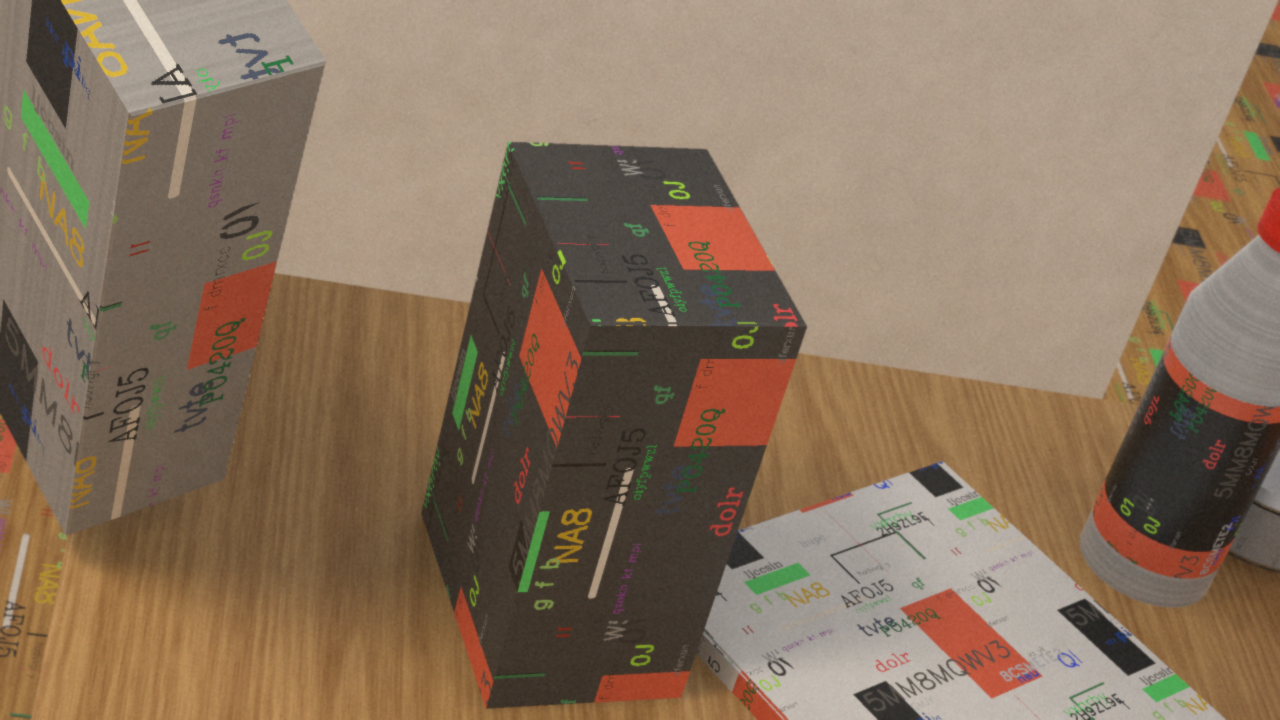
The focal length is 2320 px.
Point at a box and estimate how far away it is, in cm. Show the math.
Pixel: (604, 421)
Edge pixels: (547, 704), (677, 148)
Apparent size = sqrt((677 - 547)**2 + (704 - 148)**2) = 571 px
Actual size ~ 18.6 cm
Distance from the camera = focal length * actual size / apparent size = 2320 * 18.6 / 571 = 75.6 cm
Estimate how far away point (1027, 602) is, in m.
0.84
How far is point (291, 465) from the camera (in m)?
0.83
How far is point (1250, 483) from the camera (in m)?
0.85
